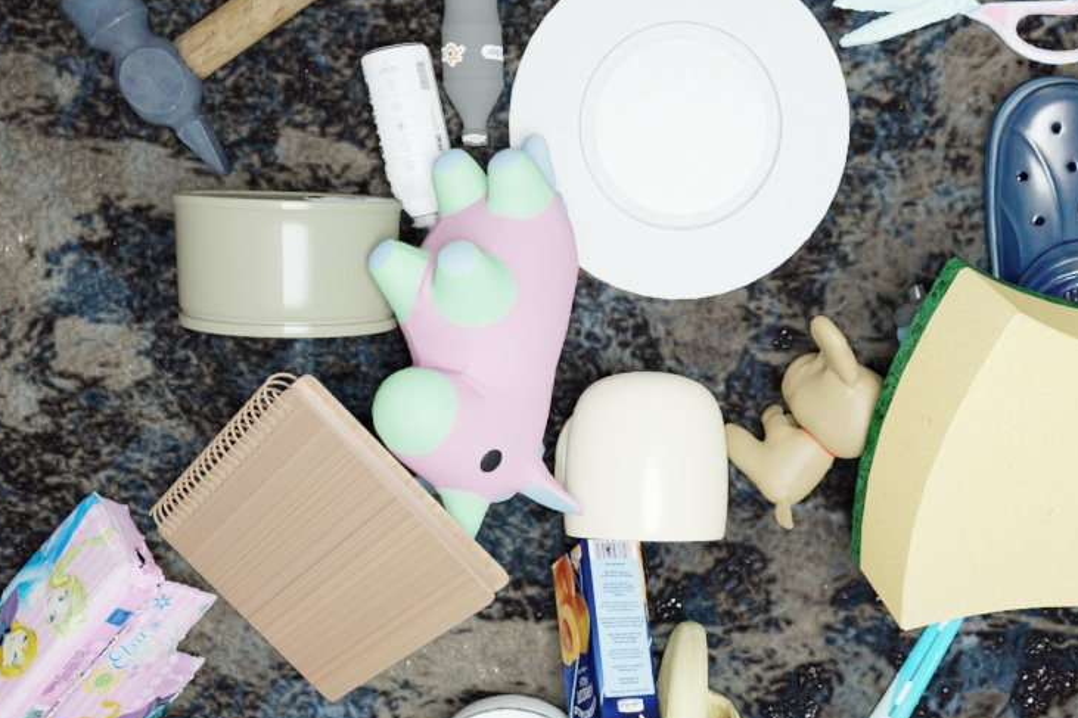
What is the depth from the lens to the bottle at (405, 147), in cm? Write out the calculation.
Opposite edges: (390, 46), (431, 226)
True size across the line of sight ≈ 11.1 cm
Size in pixels = √((431 − 390)² + (226 − 46)²) = 185 px
Focal length ≈ 1350 px
Depth = focal length × true size / size in pixels = 1350 × 11.1 / 185 = 81.0 cm
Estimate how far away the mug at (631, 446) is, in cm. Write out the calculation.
Opposite edges: (555, 457), (727, 457)
True size across the line of sight ≈ 10.5 cm
Size in pixels = 727 − 555 = 172 px
Depth = focal length × true size / size in pixels = 1350 × 10.5 / 172 = 82.4 cm
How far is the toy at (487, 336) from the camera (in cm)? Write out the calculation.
Opposite edges: (464, 152), (471, 537)
True size across the line of sight ≈ 22.3 cm
Size in pixels = √((471 − 464)² + (537 − 152)²) = 385 px
Depth = focal length × true size / size in pixels = 1350 × 22.3 / 385 = 78.2 cm
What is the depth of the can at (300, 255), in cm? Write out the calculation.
Opposite edges: (175, 232), (399, 232)
True size across the line of sight ≈ 12.9 cm
Size in pixels = 399 − 175 = 224 px
Depth = focal length × true size / size in pixels = 1350 × 12.9 / 224 = 77.7 cm
